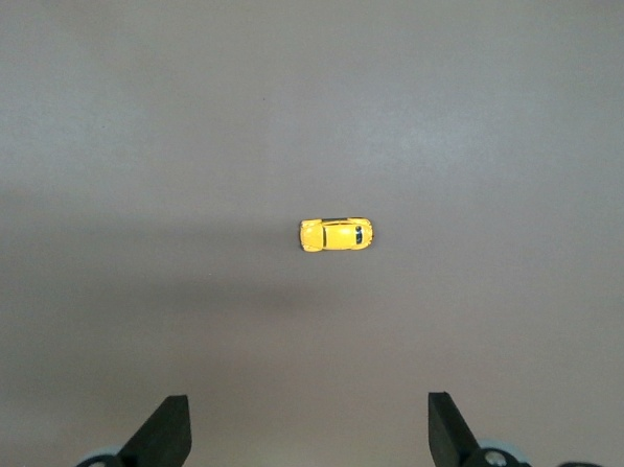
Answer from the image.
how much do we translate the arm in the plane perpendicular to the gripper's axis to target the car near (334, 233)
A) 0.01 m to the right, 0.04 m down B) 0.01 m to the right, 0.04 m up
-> B) 0.01 m to the right, 0.04 m up
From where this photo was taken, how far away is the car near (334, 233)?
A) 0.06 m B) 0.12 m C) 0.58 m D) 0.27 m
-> C) 0.58 m
